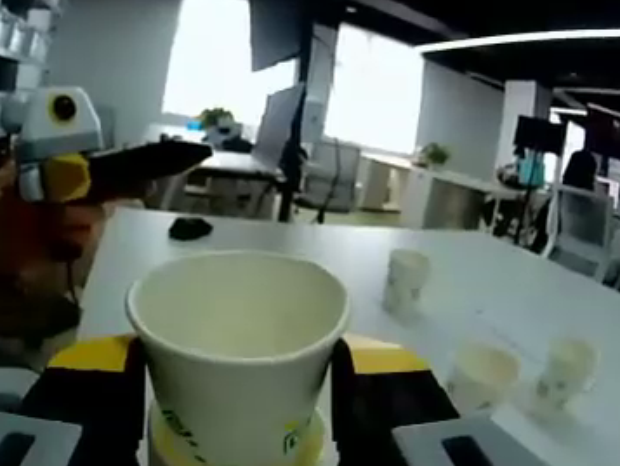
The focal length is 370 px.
Prompt: Which lies at a shorter distance from the camera: the surface at (440, 352) or the paper cup at (230, 367)?
Response: the paper cup at (230, 367)

Prompt: does the surface at (408, 143) sit further than 11 m away from the lens
True or false?
Response: false

Prompt: I'm trying to tell which is farther from the camera, the surface at (63, 37) or the surface at (448, 327).
Response: the surface at (63, 37)

Prompt: What's the distance from my viewpoint to the surface at (171, 42)?
Response: ~4.21 m

Prompt: I want to know how far the surface at (58, 4) is from the camera.
Response: ~2.26 m

Prompt: So how far away from us is the surface at (277, 336) in this picture?
Response: ~0.13 m

Prompt: How much distance lies between the paper cup at (230, 367) and the surface at (63, 37), point to point?
Response: ~5.43 m

